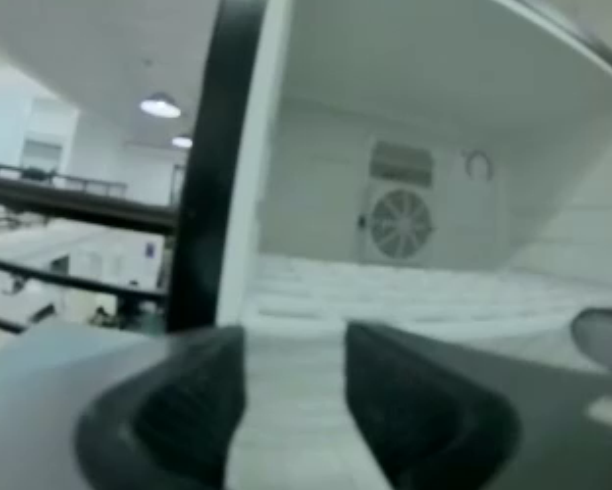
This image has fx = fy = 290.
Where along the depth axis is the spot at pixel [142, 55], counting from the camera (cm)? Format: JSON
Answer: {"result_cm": 316.4}
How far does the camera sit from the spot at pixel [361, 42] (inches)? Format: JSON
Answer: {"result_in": 7.2}
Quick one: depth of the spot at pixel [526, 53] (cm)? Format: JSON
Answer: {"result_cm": 16.3}
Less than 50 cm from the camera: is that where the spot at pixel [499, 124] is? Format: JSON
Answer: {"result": true}
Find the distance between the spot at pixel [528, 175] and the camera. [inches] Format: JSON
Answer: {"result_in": 13.0}
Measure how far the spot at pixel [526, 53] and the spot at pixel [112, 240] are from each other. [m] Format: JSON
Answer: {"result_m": 5.046}
